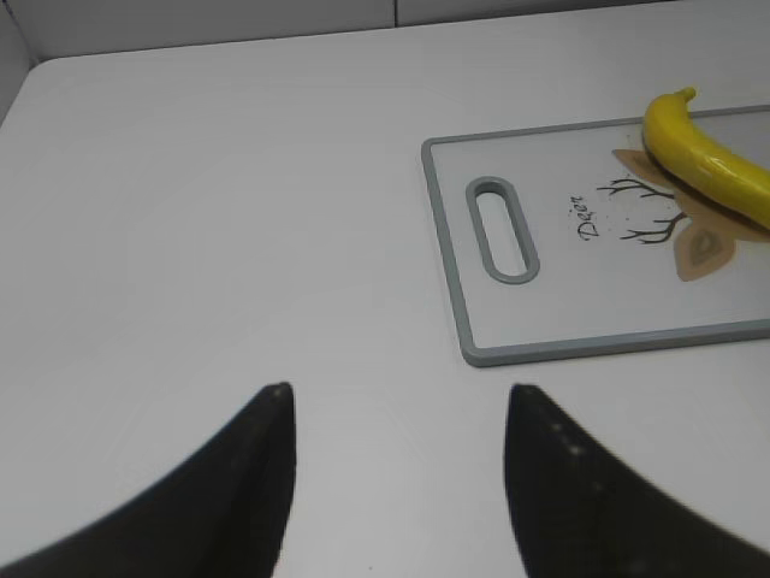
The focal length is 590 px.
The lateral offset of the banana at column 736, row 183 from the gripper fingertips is 242mm to the right.
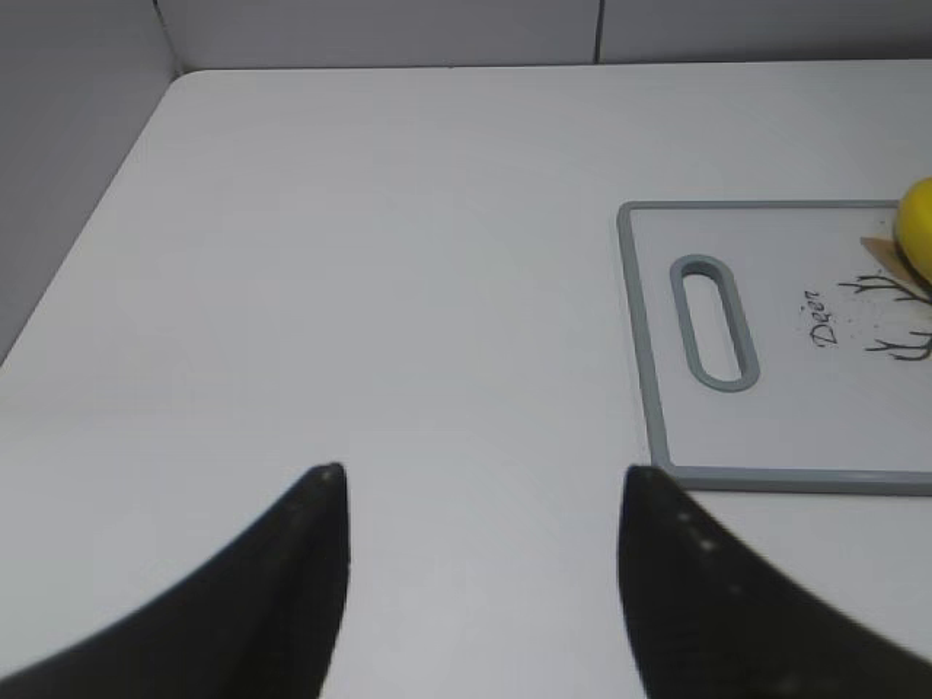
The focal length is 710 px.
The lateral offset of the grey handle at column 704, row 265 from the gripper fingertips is 151mm to the right.
